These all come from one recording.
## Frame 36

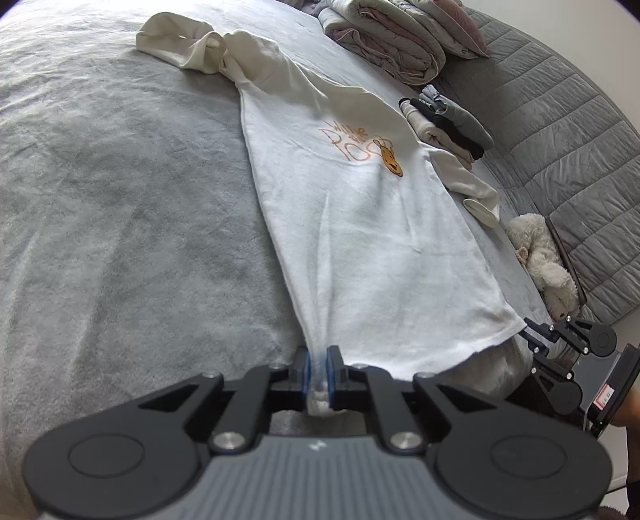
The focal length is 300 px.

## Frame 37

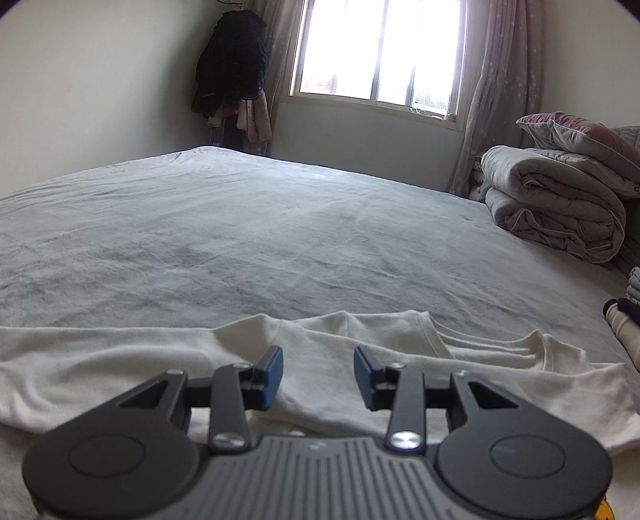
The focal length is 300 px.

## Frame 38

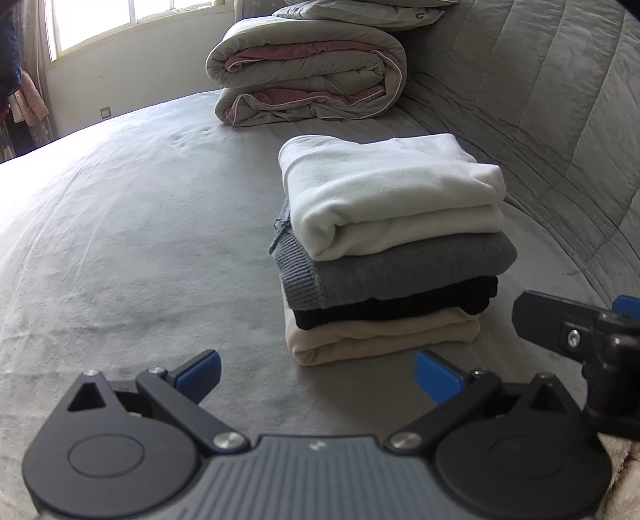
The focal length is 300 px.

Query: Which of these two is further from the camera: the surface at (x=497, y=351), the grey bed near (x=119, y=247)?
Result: The grey bed near (x=119, y=247).
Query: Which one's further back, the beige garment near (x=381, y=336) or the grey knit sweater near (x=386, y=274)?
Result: The beige garment.
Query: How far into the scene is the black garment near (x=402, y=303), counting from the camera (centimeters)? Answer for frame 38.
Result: ~24.4 centimeters.
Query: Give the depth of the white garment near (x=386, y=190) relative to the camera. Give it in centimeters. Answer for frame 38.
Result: ~20.3 centimeters.
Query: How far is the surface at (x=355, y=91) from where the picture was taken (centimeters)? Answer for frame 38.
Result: ~69.2 centimeters.
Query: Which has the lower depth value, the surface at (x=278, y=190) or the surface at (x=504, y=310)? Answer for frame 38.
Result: The surface at (x=504, y=310).
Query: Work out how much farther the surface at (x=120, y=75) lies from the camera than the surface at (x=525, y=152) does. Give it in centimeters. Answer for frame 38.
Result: ~104.5 centimeters.
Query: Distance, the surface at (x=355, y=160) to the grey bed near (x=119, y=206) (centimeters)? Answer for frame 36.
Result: ~26.0 centimeters.
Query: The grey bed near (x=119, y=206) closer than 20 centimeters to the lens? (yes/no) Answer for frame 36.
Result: Yes.
